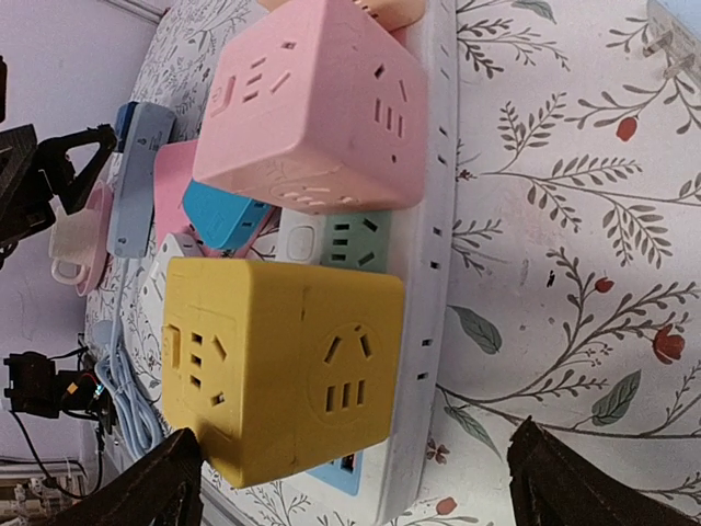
How far is the spot at pixel <125, 378> from where the picture was taken? 13.8 inches
How far is the spot at pixel <368, 453> from where the picture was taken? 4.9 inches
How far is the spot at pixel <397, 153> from where the picture was taken? 4.5 inches
How far is the spot at pixel <306, 496> from where the picture was taken? 7.1 inches
How far is the spot at pixel <138, 198> from where the picture was taken? 13.7 inches
How far is the spot at pixel <294, 191> from where the picture was taken? 4.6 inches
So how far away from us is the spot at pixel <613, 424> in this picture? 3.9 inches
What is the direct line distance between the spot at pixel <613, 424> and the spot at pixel <397, 153>? 4.7 inches
